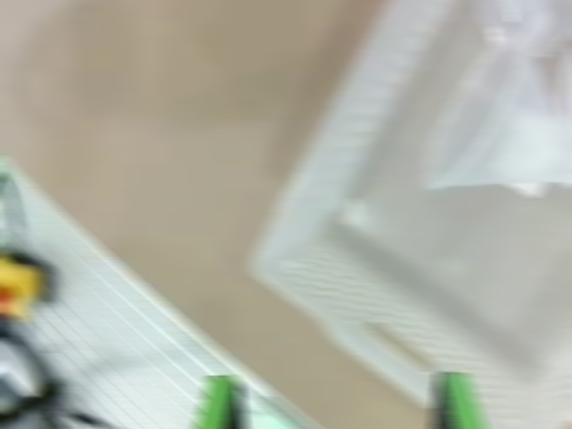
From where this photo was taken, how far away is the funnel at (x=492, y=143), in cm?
33.4 centimetres
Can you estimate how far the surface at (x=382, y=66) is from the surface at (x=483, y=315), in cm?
18.6 centimetres
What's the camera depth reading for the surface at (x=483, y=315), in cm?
35.8 centimetres
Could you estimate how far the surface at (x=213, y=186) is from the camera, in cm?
43.3 centimetres
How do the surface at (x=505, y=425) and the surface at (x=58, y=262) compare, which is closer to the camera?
The surface at (x=505, y=425)
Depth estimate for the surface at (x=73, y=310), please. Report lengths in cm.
75.6 centimetres
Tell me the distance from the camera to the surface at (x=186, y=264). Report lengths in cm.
46.1 centimetres
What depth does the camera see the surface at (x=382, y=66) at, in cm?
30.7 centimetres
